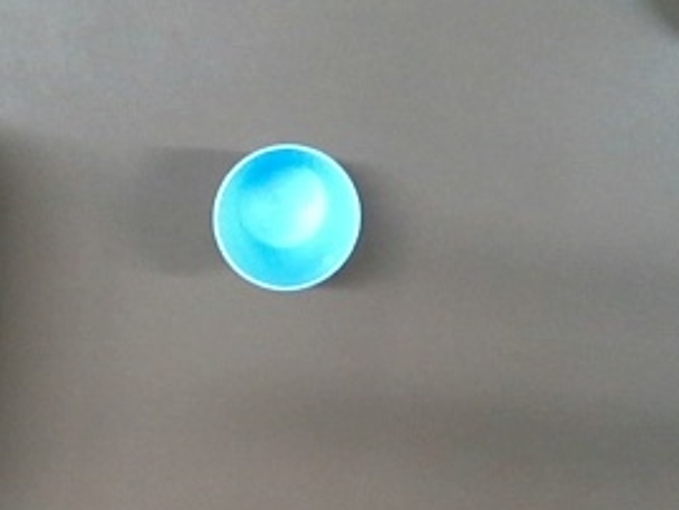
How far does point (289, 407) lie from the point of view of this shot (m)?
0.619 m

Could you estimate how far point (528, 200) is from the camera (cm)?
61.4 cm

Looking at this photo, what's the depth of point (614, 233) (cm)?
62.1 cm

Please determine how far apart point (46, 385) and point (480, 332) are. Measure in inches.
10.8 in

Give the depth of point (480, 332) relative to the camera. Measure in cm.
62.3 cm

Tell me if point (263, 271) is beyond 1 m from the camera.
no

